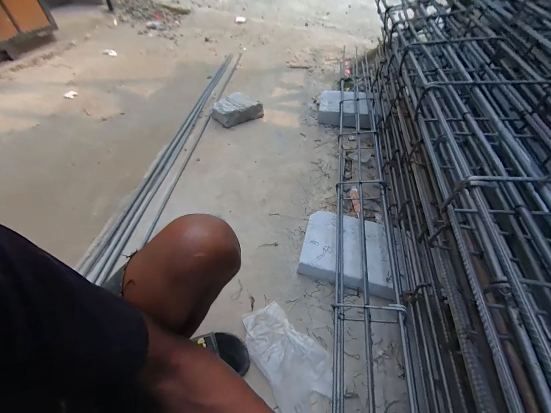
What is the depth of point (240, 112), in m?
1.139
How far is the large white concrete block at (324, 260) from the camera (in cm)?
70.0
